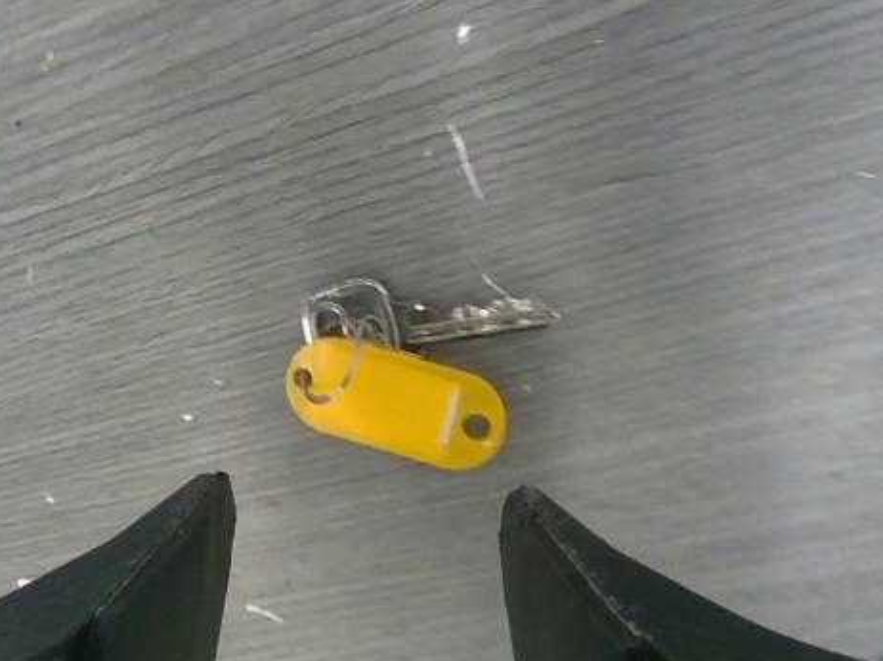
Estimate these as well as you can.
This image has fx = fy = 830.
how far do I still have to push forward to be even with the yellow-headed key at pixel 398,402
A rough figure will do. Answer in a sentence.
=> Along where the gripper points, the separation between its tips and the yellow-headed key at pixel 398,402 is 3 cm.
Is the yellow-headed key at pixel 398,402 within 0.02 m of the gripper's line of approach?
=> Yes
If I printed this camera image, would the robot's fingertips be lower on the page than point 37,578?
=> No.
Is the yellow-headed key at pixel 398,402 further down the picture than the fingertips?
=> No.
